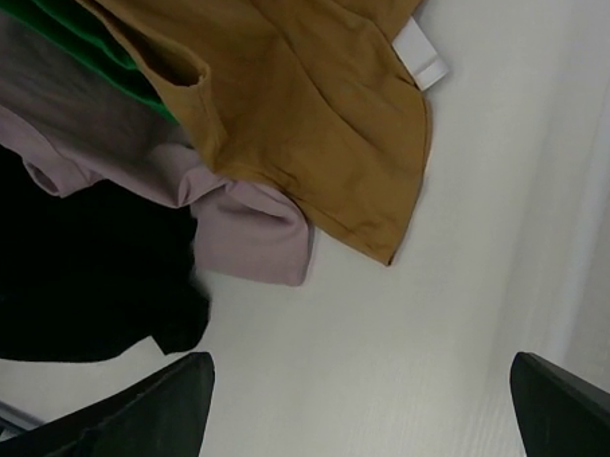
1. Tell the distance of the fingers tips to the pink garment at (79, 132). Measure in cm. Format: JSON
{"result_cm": 39.0}
